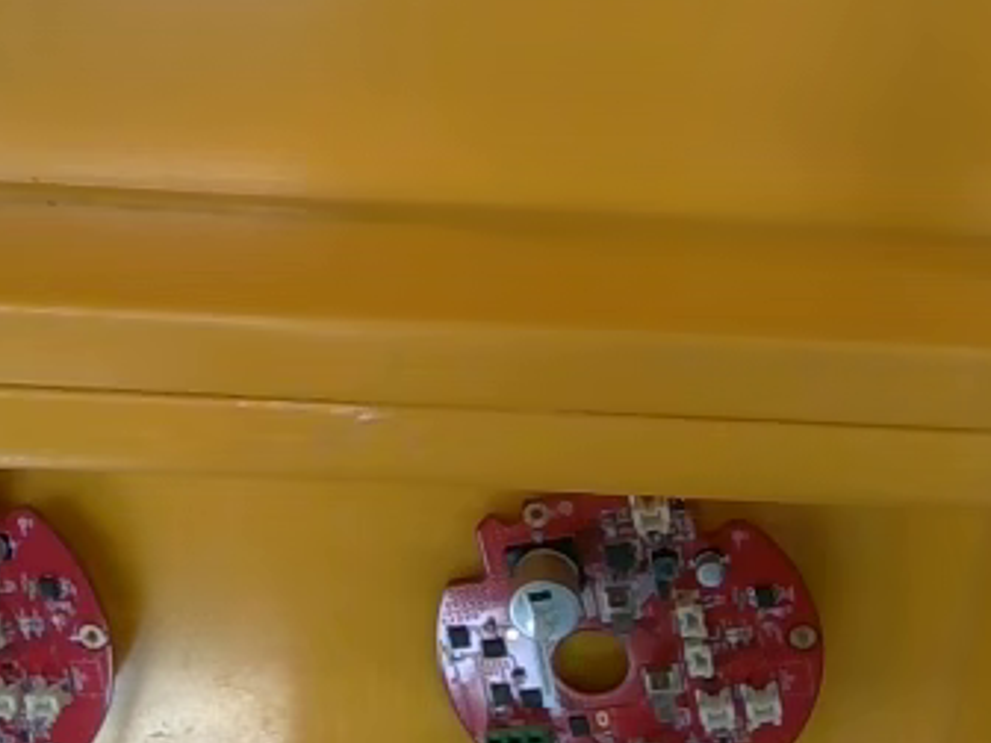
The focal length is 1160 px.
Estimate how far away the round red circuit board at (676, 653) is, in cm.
27.7
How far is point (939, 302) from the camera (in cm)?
21.8
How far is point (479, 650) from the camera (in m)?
0.284
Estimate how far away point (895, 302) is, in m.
0.217
